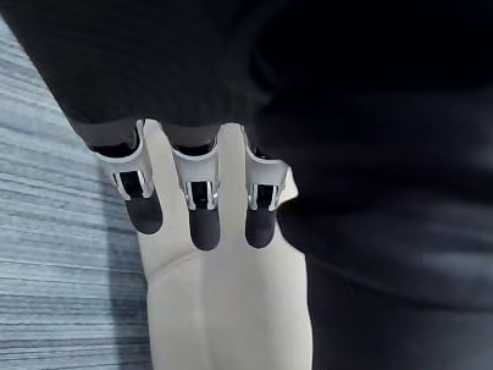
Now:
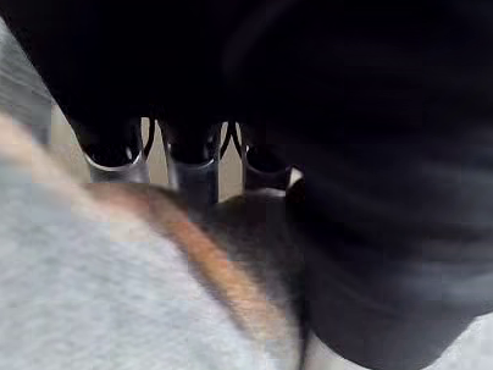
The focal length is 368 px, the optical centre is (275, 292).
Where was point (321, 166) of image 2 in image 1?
on the gripper
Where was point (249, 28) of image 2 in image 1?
on the gripper
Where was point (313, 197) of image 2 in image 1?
on the gripper
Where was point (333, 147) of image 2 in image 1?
on the gripper
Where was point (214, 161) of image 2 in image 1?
on the gripper
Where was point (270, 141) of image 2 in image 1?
on the gripper
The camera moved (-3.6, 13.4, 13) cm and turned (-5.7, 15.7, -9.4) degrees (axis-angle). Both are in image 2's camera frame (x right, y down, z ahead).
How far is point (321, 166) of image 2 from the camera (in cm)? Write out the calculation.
Match in image 1: it moves with the camera, so can't triangulate
Estimated depth ≈ 6.8 cm
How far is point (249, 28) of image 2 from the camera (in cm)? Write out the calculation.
Match in image 1: it moves with the camera, so can't triangulate
Estimated depth ≈ 6.0 cm
